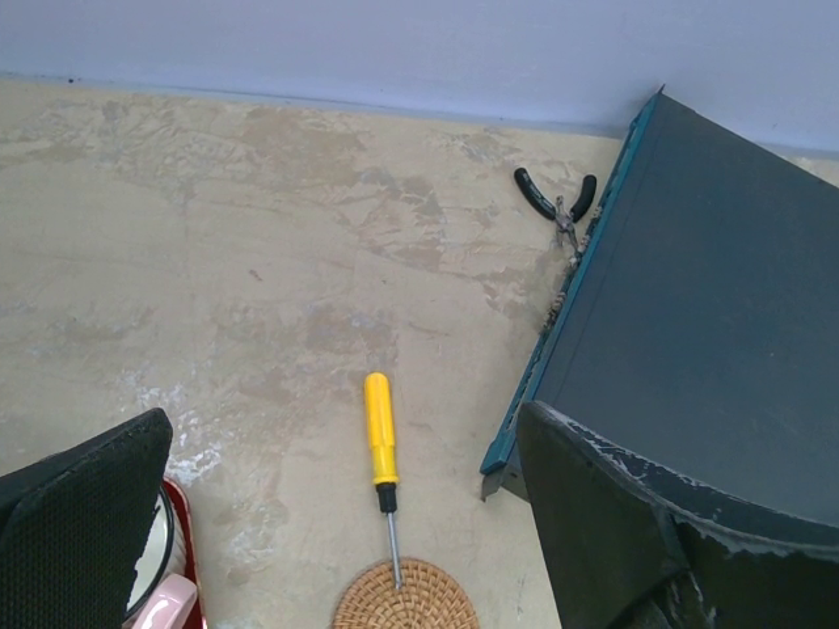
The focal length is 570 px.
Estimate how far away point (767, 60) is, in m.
0.565
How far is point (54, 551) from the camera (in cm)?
9.1
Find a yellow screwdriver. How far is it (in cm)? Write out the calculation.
Position in the image: (378, 396)
Edge pixels: (374, 372), (399, 587)
Size in pixels = sqrt((399 - 374)^2 + (587 - 372)^2) = 216 px
Real size: about 14.6 cm
Depth = focal length * real size / size in pixels = 570 * 14.6 / 216 = 38.5 cm
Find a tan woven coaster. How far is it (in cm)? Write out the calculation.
Position in the image: (428, 603)
Edge pixels: (345, 593), (463, 593)
Size in pixels = 463 - 345 = 118 px
Real size: about 7.9 cm
Depth = focal length * real size / size in pixels = 570 * 7.9 / 118 = 38.2 cm
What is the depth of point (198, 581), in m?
0.340
